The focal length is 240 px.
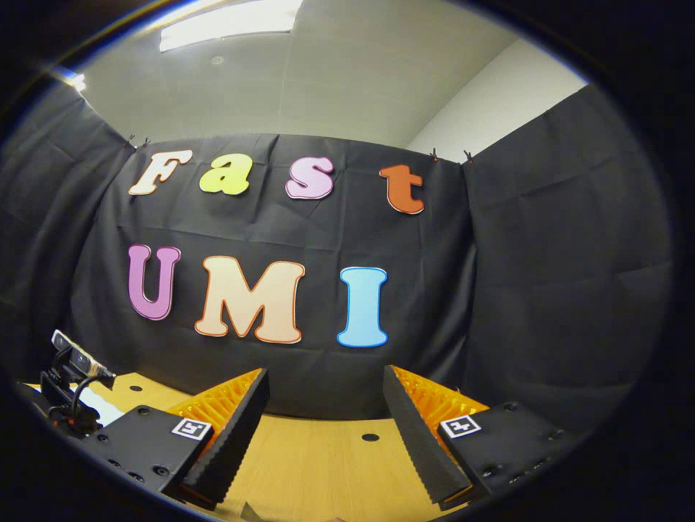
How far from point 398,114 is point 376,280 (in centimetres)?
215.7

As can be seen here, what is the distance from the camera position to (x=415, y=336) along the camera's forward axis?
2.684ft

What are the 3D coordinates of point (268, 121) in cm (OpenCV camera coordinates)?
(-85.5, -181.2, 208.6)

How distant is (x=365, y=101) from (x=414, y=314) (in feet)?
7.344

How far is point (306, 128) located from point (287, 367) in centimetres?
267.0

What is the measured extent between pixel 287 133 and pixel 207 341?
2.657 metres

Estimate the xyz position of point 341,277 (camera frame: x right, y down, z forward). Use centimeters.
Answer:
(-2.2, 6.7, 84.4)

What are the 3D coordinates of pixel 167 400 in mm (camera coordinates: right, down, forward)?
(-652, 587, 507)

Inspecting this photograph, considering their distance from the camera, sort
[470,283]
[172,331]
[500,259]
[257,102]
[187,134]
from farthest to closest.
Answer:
[187,134] > [257,102] > [470,283] > [500,259] > [172,331]

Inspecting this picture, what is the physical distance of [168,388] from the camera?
586 mm

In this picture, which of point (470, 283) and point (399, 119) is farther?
point (399, 119)

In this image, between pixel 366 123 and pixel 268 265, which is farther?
pixel 366 123

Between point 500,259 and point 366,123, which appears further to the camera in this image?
point 366,123

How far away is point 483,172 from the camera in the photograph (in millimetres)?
939

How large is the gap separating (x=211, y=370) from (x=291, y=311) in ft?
1.307

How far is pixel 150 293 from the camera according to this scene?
648 millimetres

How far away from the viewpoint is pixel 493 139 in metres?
1.087

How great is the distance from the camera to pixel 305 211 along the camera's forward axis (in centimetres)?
90.1

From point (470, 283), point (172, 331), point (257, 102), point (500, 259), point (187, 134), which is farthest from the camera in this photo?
point (187, 134)

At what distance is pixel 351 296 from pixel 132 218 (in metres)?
1.067

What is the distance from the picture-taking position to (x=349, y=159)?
39.79 inches

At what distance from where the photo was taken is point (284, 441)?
19.76 inches

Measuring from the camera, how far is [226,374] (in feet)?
2.141
